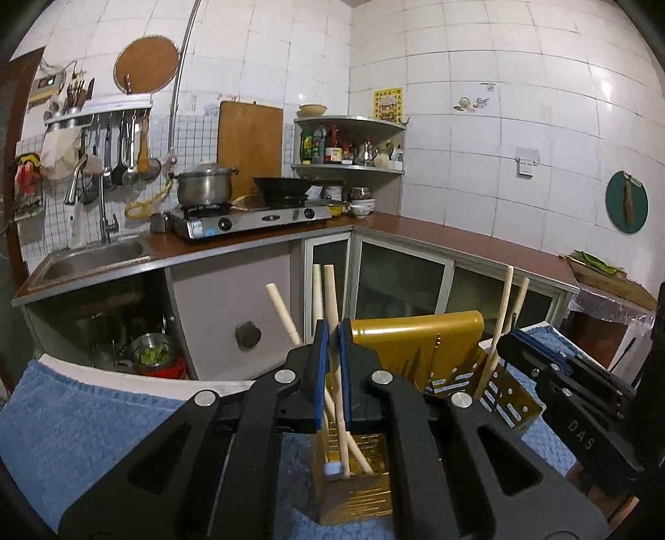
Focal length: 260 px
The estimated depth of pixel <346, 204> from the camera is 1643 millimeters.
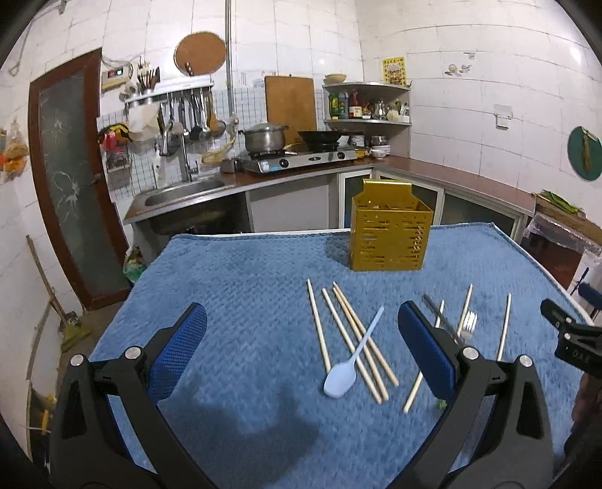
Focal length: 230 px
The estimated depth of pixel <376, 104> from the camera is 1559 millimeters.
